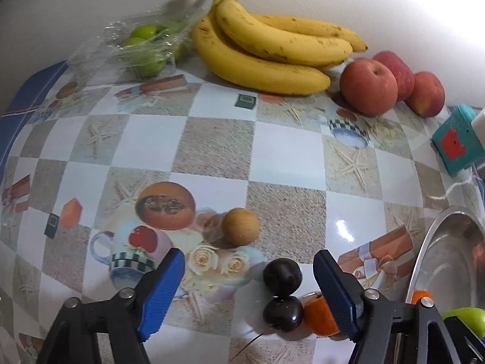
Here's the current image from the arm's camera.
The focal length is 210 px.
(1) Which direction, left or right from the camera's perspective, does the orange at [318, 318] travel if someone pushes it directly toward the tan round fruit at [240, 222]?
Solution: Left
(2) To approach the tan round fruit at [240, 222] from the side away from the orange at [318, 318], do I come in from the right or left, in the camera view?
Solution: Left
